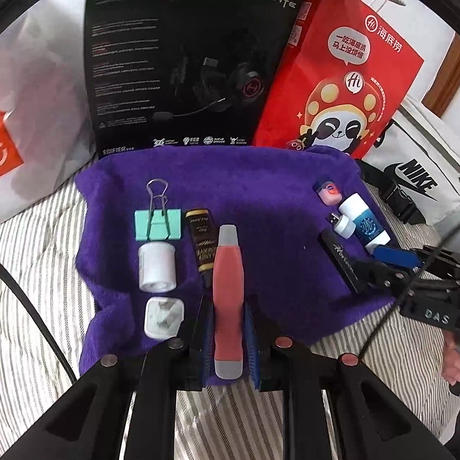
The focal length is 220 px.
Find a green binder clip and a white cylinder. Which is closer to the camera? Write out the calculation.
Green binder clip: pixel (155, 224), depth ≈ 18.4 cm
White cylinder: pixel (157, 265), depth ≈ 15.2 cm
Compare the depths: 15.2 < 18.4
Closer: white cylinder
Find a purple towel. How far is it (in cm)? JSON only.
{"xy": [259, 190], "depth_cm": 24.7}
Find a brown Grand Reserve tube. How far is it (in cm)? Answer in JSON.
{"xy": [199, 219], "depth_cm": 19.9}
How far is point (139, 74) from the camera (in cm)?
15.1
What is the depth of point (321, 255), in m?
0.22
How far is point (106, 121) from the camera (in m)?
0.18
